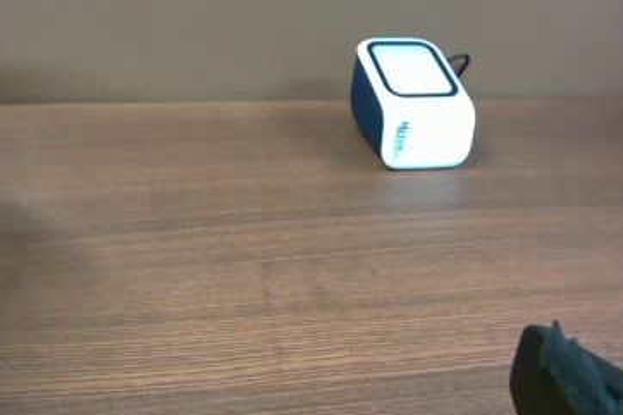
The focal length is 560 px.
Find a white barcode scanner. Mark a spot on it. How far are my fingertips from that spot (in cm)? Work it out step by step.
Where the fingertips would meet: at (229, 357), depth ≈ 9.5 cm
White barcode scanner: at (408, 97), depth ≈ 50.3 cm
Ahead = object depth - fingertip depth = 50.3 - 9.5 = 40.8 cm
Right of the fingertips ≈ 15.8 cm
Down from the fingertips ≈ -9.0 cm
Total distance = sqrt(ahead^2 + right^2 + down^2) = sqrt(40.8^2 + 15.8^2 + (-9.0)^2) = 44.7 cm
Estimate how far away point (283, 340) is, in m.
0.331
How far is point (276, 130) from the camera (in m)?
0.576
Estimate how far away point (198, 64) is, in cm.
62.7
